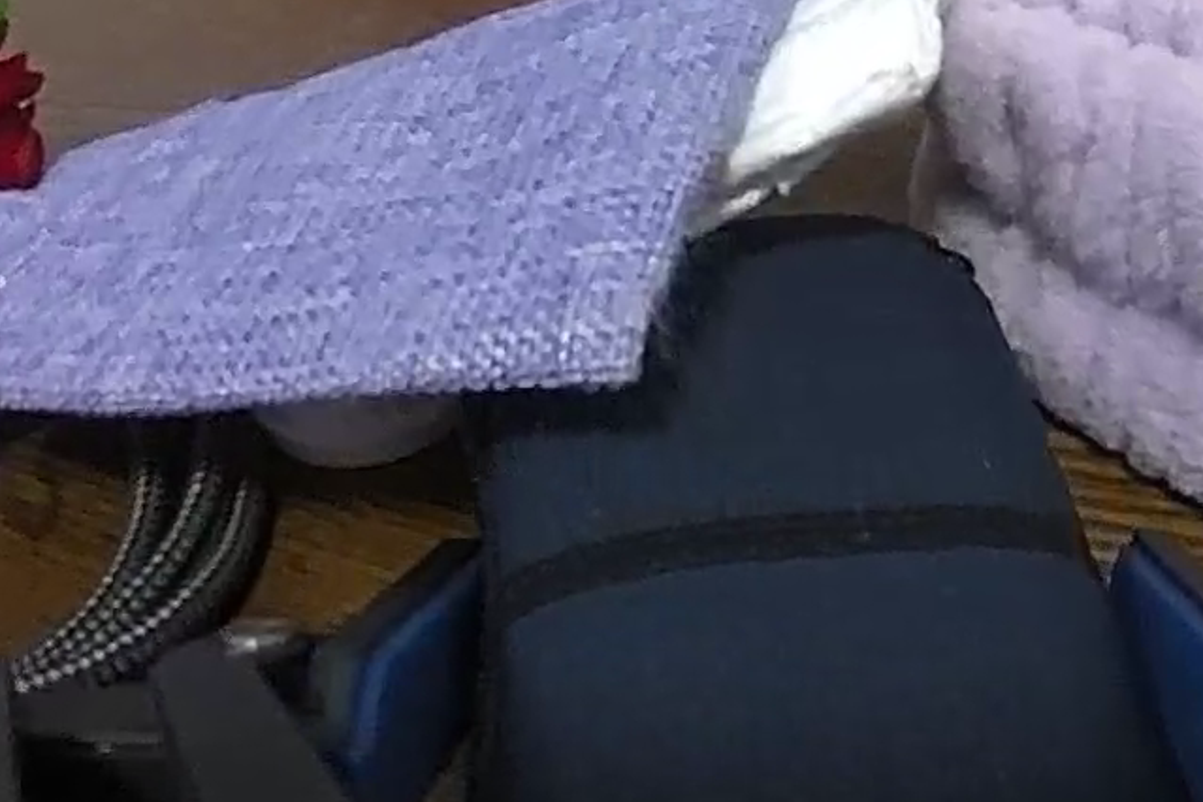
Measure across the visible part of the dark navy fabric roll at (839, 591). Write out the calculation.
Actual size ≈ 5.6 cm
Opposite edges: (489, 586), (1104, 596)
Size in pixels = √((1104 − 489)² + (596 − 586)²) = 615 px
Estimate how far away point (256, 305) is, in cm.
16.5
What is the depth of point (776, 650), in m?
0.113
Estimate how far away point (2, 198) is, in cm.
20.5
